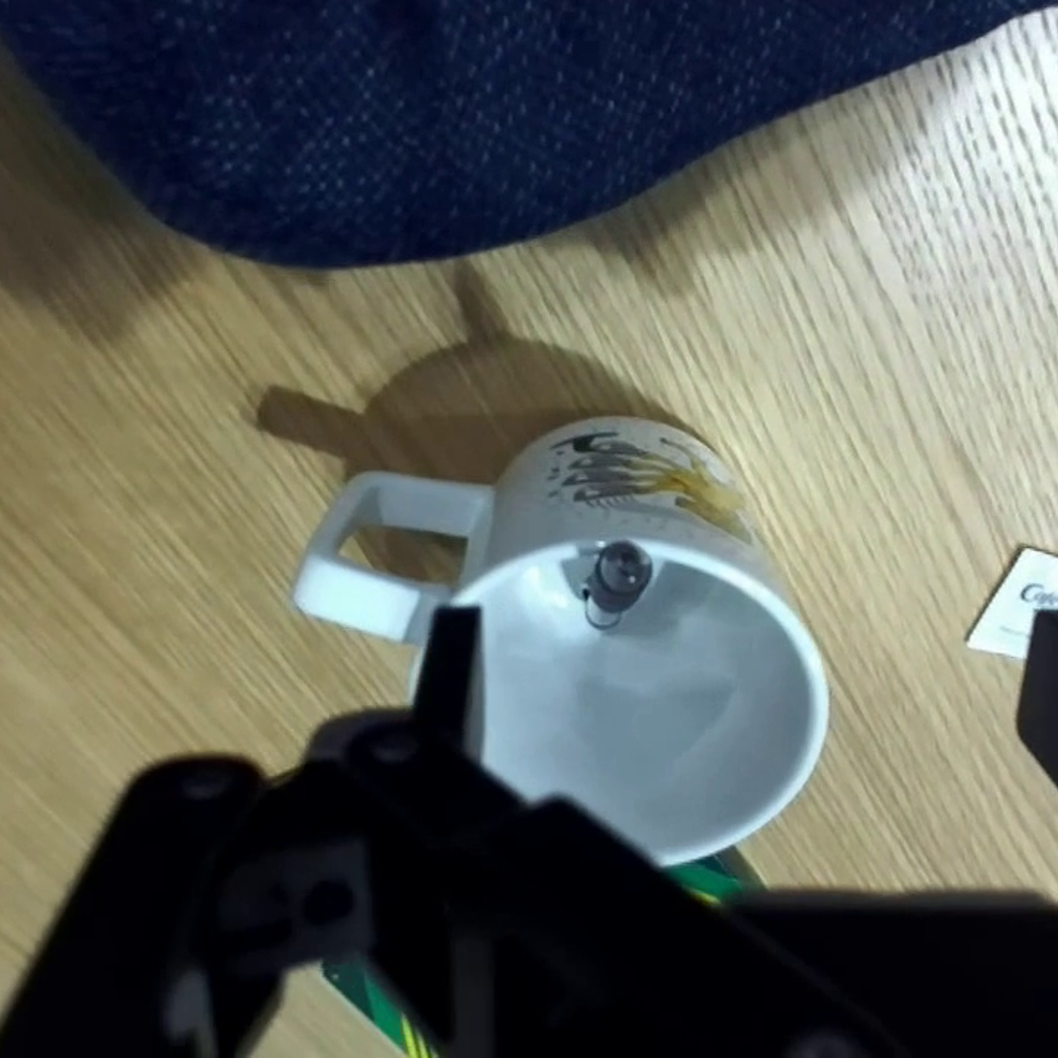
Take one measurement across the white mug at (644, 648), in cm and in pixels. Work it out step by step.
True span ~ 12.1 cm
Edges: (448, 481), (804, 784)
Span in the image = sqrt((804 - 448)**2 + (784 - 481)**2) = 467 px
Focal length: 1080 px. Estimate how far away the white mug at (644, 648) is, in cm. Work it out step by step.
Distance from the camera = focal length * true span / span in the image = 1080 * 12.1 / 467 = 28.0 cm
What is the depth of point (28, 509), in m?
0.332
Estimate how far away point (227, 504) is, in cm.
32.6
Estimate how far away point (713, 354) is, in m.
0.295
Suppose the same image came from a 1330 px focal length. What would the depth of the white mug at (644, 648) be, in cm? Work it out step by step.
Distance from the camera = focal length * true span / span in the image = 1330 * 12.1 / 467 = 34.5 cm
